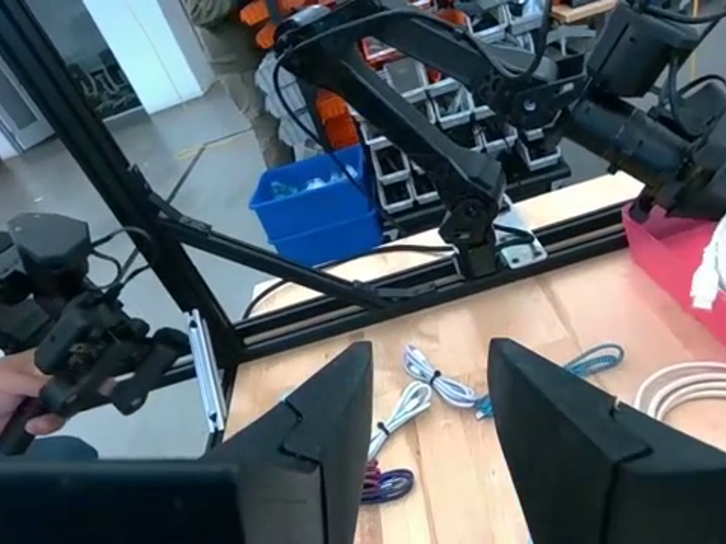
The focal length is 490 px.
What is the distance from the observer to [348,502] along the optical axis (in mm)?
75

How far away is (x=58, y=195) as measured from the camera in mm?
4605

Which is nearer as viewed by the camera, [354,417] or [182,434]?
[354,417]

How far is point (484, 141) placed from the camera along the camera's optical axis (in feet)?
7.319

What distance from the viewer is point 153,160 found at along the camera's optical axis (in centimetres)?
503.2

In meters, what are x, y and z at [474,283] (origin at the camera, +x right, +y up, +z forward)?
(0.146, -0.015, 0.637)

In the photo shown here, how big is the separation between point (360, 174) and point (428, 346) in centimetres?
184.1

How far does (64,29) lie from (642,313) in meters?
6.839

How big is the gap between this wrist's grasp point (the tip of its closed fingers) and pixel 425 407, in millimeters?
424

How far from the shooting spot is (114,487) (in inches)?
1.41

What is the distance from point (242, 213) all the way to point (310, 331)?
2.764 meters

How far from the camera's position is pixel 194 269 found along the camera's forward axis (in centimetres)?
61.8

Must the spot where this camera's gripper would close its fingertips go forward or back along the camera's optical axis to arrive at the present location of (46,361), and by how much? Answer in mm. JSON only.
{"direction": "forward", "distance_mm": 273}

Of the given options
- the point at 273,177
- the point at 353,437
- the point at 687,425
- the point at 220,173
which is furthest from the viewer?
the point at 220,173

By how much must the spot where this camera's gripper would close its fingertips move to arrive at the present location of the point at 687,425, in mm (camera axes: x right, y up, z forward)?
(267, -114, 302)

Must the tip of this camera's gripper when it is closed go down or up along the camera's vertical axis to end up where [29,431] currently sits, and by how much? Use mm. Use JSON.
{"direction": "down", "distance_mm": 109}

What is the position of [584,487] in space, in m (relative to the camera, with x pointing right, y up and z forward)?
(0.030, -0.029, 0.064)

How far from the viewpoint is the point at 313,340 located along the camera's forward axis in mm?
674

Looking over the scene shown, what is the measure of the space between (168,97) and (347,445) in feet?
21.929

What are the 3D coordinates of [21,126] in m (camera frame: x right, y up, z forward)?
(-4.150, 1.778, 6.110)

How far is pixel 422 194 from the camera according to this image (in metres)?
2.351

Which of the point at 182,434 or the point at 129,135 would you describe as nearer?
the point at 182,434

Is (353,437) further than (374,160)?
No

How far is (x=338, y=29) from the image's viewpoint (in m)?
0.493

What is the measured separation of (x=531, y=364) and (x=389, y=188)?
7.612 ft

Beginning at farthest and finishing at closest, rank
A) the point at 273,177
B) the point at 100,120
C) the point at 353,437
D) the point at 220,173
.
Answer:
the point at 220,173 → the point at 273,177 → the point at 100,120 → the point at 353,437

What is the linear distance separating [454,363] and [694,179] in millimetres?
301
